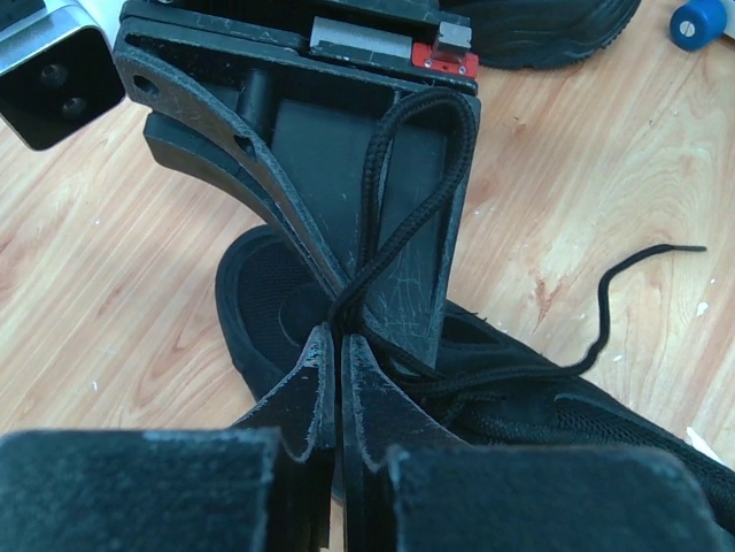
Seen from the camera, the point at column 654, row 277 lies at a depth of 253 mm.
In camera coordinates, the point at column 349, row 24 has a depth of 138 mm.
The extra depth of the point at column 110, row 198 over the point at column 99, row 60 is 199 mm.
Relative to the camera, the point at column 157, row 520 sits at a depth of 30 mm.
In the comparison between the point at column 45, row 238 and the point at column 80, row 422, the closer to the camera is the point at column 80, row 422.
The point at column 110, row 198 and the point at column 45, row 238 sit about 58 mm from each other.
